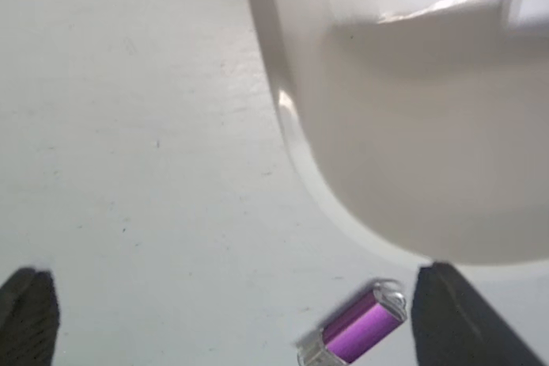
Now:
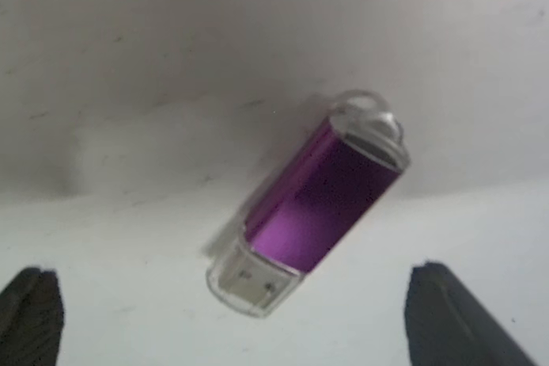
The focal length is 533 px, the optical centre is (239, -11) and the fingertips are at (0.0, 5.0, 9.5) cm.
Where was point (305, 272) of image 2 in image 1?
[349, 362]
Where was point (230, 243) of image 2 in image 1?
[312, 342]
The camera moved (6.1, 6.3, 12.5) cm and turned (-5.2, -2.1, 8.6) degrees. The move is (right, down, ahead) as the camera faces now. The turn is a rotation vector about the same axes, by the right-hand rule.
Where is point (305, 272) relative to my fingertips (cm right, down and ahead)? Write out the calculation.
Match in image 1: (349, 362)
Lens distortion: small
Without the rotation = (349, 362) rotated by (5.2, 2.1, -8.6) degrees = (412, 277)
Disparity in x = 412 - 305 = 107 px
Pixels from centre = 412 - 239 = 173 px
Depth = (focal length · move right - pixels from centre · move ahead) / disparity = (533 · 6.1 - 173 · 12.5) / 107 = (3251.3 - 2162.5) / 107 = 1088.8 / 107 = 10.2 cm
Right of the camera ≈ 1.3 cm
Down from the camera ≈ 5.1 cm
From the fingertips = (right, down, depth) - fingertips = (1.3, 5.1, 10.2) - (0.0, 5.0, 9.5) = (1.3, 0.1, 0.7) cm
Between the fingers? maybe
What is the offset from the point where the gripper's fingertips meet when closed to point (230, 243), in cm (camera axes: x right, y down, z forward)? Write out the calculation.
Match in image 1: (312, 342)
Lens distortion: small
Without the rotation = (312, 342) rotated by (5.2, 2.1, -8.6) degrees = (374, 263)
Disparity in x = 374 - 230 = 144 px
Pixels from centre = 374 - 239 = 135 px
Depth = (focal length · move right - pixels from centre · move ahead) / disparity = (533 · 6.1 - 135 · 12.5) / 144 = (3251.3 - 1687.5) / 144 = 1563.8 / 144 = 10.9 cm
Right of the camera ≈ -0.2 cm
Down from the camera ≈ 4.8 cm
From the fingertips = (right, down, depth) - fingertips = (-0.2, 4.8, 10.9) - (0.0, 5.0, 9.5) = (-0.2, -0.2, 1.4) cm
Between the fingers? maybe
